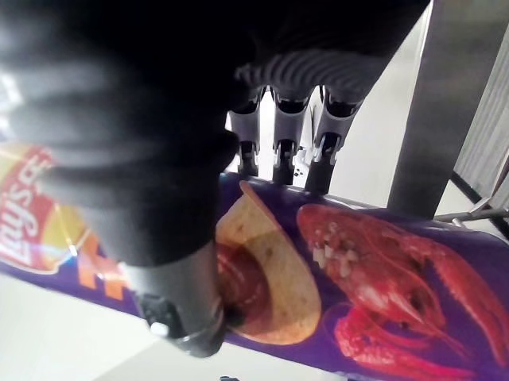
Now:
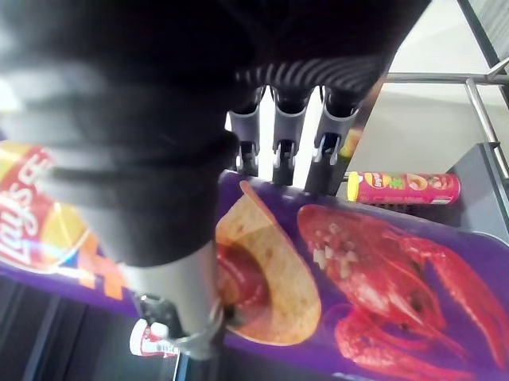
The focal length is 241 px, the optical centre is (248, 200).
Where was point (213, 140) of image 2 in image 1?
on the gripper
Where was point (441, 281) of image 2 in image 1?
moved
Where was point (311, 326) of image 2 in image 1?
moved
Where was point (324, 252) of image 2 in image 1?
moved
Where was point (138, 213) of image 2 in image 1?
on the gripper
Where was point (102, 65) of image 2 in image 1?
on the gripper
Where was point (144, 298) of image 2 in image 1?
on the gripper
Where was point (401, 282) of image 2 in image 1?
moved
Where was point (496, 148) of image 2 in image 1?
out of view
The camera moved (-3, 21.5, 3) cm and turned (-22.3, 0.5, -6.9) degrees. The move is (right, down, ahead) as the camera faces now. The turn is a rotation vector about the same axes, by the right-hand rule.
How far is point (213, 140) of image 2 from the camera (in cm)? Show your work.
Same point in image 1: it moves with the camera, so can't triangulate
Depth ≈ 5.4 cm
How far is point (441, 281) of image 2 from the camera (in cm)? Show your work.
Same point in image 1: it moved, so can't triangulate
Depth ≈ 8.7 cm
